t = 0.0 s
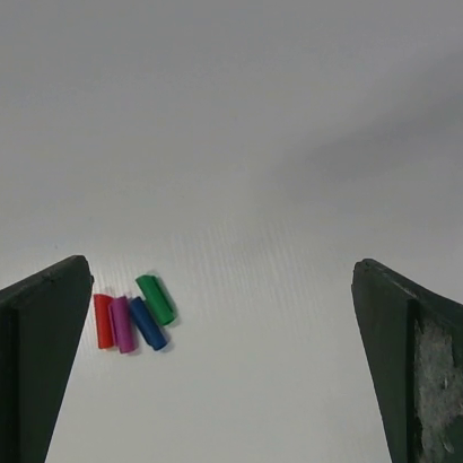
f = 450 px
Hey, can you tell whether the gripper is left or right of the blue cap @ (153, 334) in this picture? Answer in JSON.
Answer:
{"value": "right"}
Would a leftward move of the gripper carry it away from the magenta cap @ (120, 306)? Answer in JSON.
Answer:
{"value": false}
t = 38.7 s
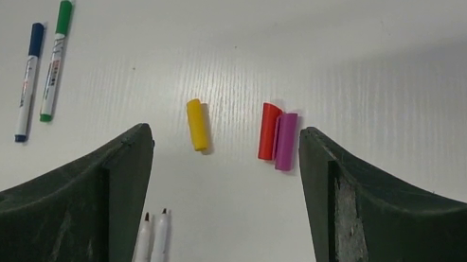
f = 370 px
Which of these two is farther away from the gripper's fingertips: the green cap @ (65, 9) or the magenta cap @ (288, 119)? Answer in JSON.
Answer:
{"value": "green cap"}
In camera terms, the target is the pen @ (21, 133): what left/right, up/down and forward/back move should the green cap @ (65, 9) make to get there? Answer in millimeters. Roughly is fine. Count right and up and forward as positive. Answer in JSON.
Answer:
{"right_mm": -35, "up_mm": -139, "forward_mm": -28}
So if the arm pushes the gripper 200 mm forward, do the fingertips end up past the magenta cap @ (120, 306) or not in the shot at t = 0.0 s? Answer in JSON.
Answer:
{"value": true}
